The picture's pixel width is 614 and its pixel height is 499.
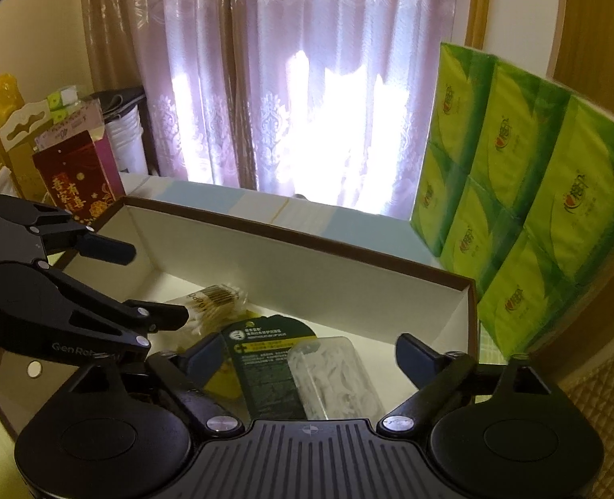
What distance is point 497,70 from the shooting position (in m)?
0.193

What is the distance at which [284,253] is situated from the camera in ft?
0.801

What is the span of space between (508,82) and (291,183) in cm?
129.8

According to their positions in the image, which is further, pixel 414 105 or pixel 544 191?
pixel 414 105

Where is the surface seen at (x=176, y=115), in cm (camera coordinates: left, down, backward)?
(65.5, -68.6, -131.2)

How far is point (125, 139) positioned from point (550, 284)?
1583 mm

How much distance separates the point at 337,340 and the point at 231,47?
1233 mm

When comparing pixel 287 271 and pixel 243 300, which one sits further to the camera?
pixel 243 300

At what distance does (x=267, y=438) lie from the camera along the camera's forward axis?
2.02 inches

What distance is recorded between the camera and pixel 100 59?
117.0 cm

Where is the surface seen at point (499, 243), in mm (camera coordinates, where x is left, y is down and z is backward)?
(-192, -9, -257)

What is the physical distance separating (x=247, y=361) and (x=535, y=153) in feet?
0.993

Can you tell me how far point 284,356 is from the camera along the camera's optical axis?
0.843ft

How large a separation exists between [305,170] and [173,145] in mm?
742

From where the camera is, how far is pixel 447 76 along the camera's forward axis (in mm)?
261

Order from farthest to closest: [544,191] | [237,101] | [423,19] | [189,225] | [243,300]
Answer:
[237,101], [423,19], [243,300], [189,225], [544,191]

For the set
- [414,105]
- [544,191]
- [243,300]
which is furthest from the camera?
[414,105]

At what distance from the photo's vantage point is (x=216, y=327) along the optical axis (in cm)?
25.9

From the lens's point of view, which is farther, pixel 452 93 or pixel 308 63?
pixel 308 63

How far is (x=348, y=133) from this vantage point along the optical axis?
47.11 inches

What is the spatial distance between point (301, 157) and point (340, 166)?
18.0 cm

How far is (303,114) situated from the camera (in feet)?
3.903

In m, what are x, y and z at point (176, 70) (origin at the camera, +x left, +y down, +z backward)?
(0.607, -0.844, -1.129)
